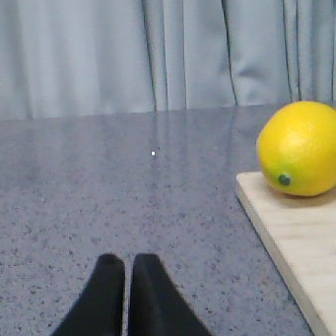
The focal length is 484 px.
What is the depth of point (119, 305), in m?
0.090
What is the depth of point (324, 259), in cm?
28.7
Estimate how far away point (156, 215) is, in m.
0.397
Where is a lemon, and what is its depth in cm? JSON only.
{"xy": [304, 148], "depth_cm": 33.9}
